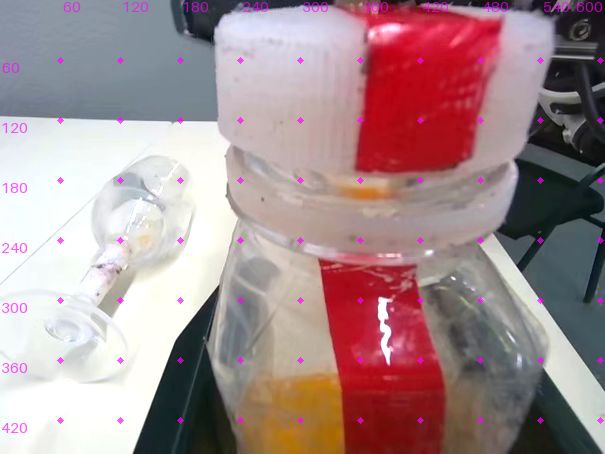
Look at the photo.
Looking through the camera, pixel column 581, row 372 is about 243 mm away.
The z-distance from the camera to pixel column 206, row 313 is 74 mm.
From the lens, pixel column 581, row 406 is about 225 mm away.
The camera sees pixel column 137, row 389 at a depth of 220 mm.
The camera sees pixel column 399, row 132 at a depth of 69 mm.
